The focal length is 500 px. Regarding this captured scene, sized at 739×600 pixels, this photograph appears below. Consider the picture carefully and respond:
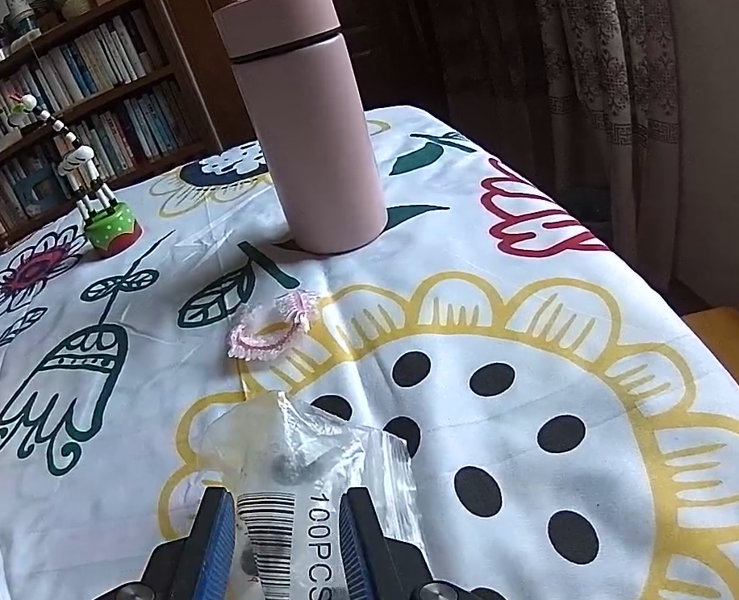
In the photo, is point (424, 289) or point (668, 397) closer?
point (668, 397)

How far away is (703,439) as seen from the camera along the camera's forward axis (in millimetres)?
152

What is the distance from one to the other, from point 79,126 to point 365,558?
1.558 meters

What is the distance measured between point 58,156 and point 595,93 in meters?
1.484

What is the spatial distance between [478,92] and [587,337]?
138.4 centimetres

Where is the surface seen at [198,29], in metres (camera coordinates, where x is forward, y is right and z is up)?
(1.338, -0.494, 0.876)

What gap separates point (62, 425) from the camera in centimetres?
22.1

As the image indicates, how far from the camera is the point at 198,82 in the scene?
4.634 feet

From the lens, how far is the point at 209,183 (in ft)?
1.483

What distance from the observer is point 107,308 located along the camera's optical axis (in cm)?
30.6

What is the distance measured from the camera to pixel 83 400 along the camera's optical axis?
0.770 feet

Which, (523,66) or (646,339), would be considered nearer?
(646,339)

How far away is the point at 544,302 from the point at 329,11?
0.181 meters

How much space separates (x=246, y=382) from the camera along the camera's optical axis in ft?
0.734

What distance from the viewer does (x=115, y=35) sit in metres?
1.163

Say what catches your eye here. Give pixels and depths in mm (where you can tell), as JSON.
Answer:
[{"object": "pink bottle", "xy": [312, 127], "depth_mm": 256}, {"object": "pink frilly hair tie", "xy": [276, 329]}]

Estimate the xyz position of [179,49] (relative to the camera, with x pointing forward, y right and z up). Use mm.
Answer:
(1239, -511, 749)

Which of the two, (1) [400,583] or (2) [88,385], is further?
(2) [88,385]
